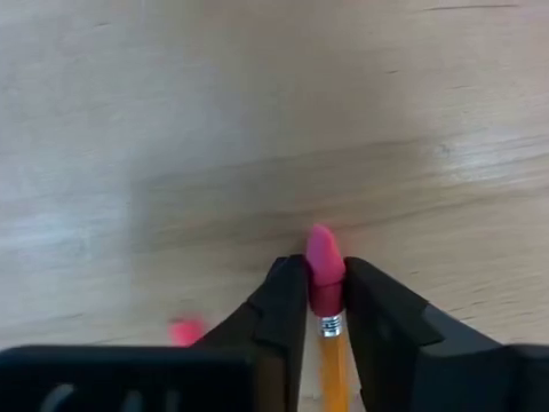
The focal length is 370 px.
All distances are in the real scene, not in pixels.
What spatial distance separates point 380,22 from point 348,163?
0.119ft

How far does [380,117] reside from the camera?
9.6 cm

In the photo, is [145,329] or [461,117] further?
[145,329]

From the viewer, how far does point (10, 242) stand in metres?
0.115

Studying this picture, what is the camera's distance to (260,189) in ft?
0.340

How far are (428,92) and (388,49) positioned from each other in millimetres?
15

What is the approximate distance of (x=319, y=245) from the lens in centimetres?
9.9

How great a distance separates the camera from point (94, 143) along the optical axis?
106 mm

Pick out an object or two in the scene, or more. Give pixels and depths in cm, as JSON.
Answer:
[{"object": "pencil", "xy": [328, 342], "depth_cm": 10.4}]

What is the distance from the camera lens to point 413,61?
9.3cm

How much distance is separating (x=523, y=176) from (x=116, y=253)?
11.7cm

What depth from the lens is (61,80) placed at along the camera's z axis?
10.4 centimetres

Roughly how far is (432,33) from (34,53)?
10.5 cm

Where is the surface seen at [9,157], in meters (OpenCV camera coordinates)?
(-0.075, -0.014, 0.110)

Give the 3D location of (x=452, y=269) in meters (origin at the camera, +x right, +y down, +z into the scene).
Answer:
(0.051, 0.018, 0.102)

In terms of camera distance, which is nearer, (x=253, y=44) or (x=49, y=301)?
(x=253, y=44)

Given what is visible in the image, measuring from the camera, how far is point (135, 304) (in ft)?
0.376
